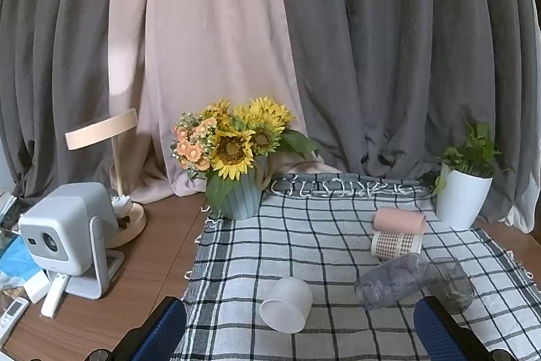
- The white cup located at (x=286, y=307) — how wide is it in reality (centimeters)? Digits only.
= 6.1
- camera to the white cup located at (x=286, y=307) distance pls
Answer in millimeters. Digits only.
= 360
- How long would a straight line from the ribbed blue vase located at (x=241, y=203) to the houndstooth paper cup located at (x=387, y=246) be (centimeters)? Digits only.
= 33.4
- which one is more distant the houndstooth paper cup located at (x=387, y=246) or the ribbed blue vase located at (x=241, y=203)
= ribbed blue vase
